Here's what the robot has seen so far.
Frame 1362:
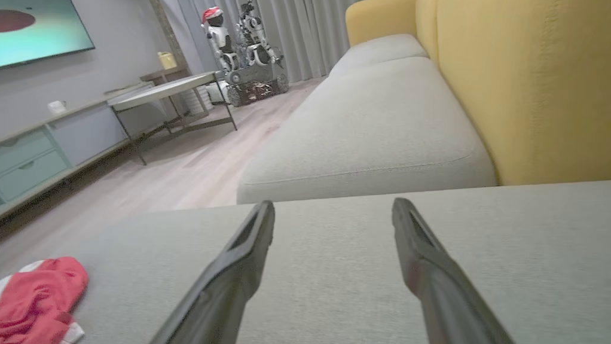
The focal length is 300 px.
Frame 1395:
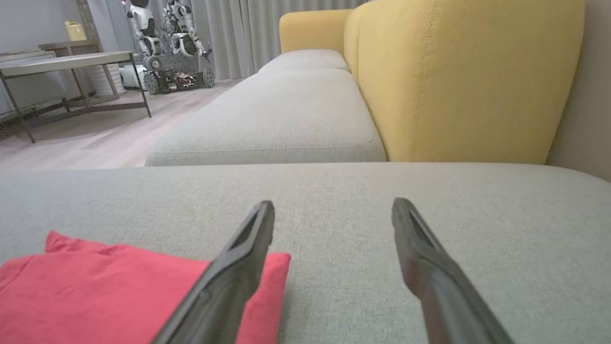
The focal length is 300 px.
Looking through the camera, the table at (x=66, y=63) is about 6 ft away.
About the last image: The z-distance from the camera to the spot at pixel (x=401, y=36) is 2 ft.
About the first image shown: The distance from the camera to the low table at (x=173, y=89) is 7 ft.
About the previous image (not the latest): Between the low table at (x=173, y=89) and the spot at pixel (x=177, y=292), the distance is 7 ft.
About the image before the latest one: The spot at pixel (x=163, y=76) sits 9 ft from the camera.
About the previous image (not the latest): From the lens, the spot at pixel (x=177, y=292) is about 1 ft away.
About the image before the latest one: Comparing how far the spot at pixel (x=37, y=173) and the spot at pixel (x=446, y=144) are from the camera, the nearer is the spot at pixel (x=446, y=144).
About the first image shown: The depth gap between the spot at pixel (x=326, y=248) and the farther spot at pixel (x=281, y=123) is 6 ft.
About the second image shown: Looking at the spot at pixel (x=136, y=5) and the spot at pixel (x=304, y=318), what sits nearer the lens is the spot at pixel (x=304, y=318).
